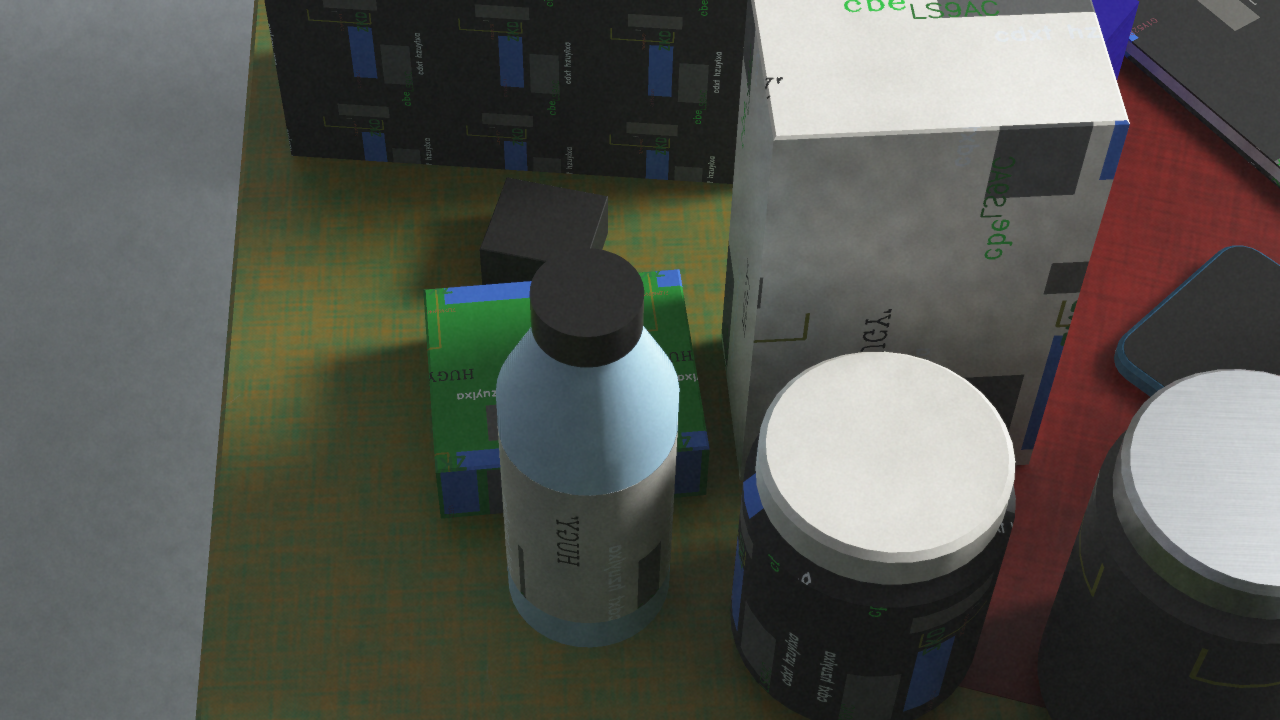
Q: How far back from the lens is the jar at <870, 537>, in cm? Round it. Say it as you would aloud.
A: fifty-four centimetres
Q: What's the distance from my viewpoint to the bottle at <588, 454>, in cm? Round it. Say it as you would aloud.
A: fifty-five centimetres
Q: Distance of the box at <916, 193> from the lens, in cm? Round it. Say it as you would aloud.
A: fifty-six centimetres
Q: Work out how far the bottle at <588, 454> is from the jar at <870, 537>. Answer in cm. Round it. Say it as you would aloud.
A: eight centimetres
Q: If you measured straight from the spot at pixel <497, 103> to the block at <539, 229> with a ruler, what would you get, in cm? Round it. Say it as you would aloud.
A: five centimetres
